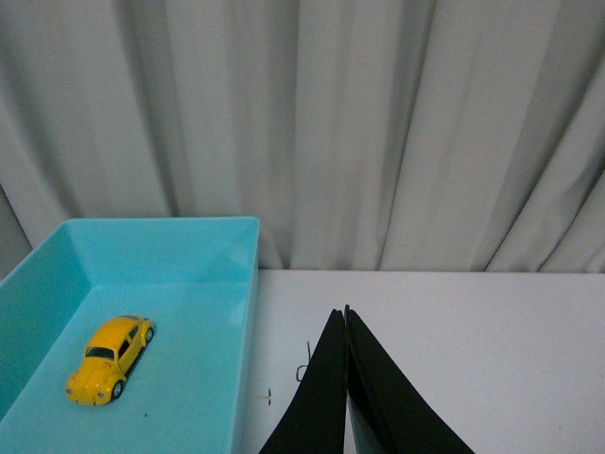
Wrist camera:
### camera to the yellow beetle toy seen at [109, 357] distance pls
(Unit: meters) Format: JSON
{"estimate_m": 0.367}

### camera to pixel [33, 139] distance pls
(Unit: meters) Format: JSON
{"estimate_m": 0.430}

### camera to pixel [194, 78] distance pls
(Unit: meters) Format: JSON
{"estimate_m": 0.386}

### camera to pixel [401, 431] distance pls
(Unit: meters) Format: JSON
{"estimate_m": 0.061}

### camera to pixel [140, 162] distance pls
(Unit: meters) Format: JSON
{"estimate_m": 0.436}

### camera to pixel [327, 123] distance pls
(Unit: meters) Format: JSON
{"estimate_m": 0.412}

